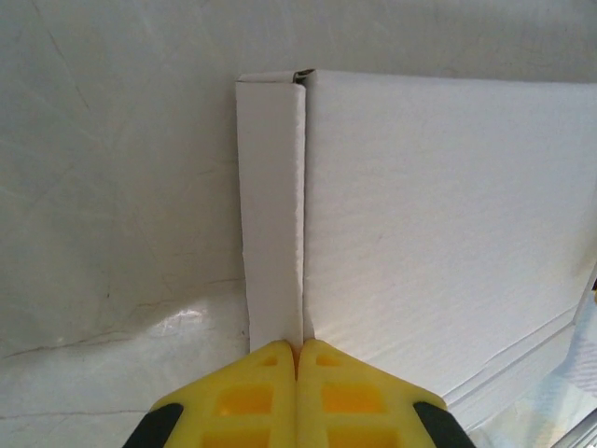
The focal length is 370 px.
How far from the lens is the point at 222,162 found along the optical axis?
0.094 meters

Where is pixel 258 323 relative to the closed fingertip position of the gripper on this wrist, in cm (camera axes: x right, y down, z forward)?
(-1.1, -0.7, 1.4)

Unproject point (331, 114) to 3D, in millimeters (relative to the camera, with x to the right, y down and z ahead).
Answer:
(8, -22, 73)

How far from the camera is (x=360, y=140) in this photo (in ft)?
0.262

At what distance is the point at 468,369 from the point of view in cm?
16.5

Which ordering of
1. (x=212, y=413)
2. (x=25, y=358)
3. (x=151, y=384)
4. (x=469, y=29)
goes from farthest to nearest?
(x=469, y=29), (x=151, y=384), (x=25, y=358), (x=212, y=413)

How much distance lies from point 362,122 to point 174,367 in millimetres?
84

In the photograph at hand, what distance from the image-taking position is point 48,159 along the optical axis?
7.3 cm

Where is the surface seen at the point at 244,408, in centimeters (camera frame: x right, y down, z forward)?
(-1.0, 3.6, 7.2)

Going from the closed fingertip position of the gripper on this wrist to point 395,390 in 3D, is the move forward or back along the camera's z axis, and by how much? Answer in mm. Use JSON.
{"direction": "back", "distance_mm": 26}

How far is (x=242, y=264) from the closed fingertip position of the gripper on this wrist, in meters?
0.032

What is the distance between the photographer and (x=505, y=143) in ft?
0.369

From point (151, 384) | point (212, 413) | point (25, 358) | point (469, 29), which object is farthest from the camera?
point (469, 29)

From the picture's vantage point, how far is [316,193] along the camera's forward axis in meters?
0.078

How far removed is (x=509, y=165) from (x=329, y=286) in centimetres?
7.7

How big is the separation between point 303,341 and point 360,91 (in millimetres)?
60

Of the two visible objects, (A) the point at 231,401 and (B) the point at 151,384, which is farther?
(B) the point at 151,384

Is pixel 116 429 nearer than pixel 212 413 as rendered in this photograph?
No

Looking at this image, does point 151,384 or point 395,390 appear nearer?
point 395,390

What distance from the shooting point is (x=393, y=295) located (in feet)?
0.349

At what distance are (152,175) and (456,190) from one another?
0.083m

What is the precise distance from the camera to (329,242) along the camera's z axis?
8.5 cm

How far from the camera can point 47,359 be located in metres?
0.084

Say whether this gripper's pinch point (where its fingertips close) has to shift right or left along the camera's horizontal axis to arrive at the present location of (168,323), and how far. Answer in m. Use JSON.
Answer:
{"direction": "left", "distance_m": 0.035}

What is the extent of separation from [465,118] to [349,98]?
0.042 meters

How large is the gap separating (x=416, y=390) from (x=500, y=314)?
11.7cm

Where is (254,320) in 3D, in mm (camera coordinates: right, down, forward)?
(-12, 28, 109)
